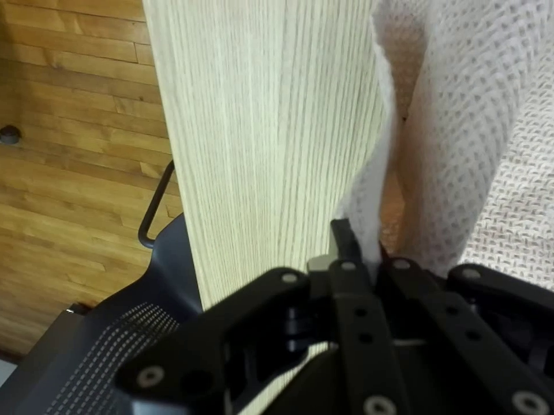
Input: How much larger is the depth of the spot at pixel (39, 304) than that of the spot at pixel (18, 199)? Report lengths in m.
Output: 0.57 meters
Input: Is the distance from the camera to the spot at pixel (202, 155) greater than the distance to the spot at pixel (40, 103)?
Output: no
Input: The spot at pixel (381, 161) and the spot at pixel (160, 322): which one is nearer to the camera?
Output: the spot at pixel (381, 161)
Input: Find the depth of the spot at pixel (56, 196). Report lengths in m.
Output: 1.66 meters
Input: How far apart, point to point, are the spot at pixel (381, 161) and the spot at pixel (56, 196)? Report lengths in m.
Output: 1.76 meters
